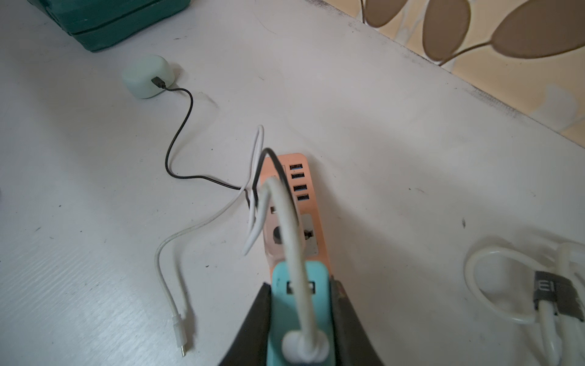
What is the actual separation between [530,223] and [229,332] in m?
0.321

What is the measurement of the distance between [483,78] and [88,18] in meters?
0.591

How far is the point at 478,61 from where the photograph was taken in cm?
32.2

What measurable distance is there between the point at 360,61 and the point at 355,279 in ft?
1.012

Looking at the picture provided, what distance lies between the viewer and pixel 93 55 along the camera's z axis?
0.306 metres

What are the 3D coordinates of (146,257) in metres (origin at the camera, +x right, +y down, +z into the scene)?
(-0.140, 0.067, 0.189)

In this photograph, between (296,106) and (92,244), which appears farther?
(296,106)

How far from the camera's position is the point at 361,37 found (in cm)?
36.8

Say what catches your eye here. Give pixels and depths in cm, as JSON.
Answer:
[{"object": "teal charger", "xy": [278, 316], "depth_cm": 7.9}, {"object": "orange power strip", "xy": [312, 203], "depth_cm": 19.0}]

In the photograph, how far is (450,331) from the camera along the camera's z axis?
0.576ft

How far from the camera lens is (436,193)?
23.5 centimetres

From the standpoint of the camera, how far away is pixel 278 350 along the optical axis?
0.072 m

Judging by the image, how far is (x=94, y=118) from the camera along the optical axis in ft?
0.836

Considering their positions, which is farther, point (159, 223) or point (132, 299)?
point (159, 223)

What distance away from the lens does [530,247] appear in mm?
209

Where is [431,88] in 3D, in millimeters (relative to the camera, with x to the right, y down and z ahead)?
(207, -131, 317)

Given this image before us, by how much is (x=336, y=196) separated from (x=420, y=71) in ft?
0.862

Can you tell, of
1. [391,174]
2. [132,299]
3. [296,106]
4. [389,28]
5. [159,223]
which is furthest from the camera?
[389,28]
